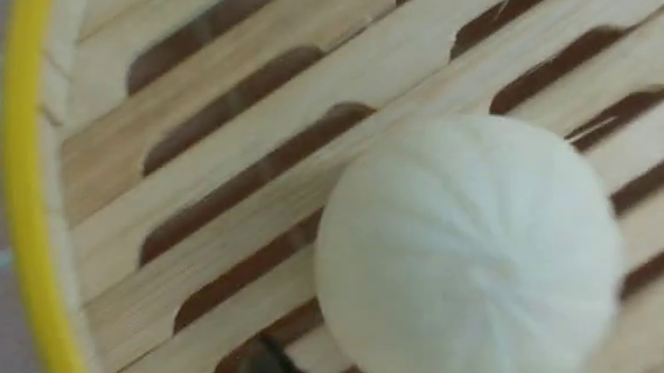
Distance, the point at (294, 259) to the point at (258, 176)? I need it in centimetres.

1.7

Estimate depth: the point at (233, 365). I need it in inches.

7.6

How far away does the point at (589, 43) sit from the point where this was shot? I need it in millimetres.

201

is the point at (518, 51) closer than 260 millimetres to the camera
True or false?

True.

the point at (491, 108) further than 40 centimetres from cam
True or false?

False.

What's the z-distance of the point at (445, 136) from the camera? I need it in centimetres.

17.0

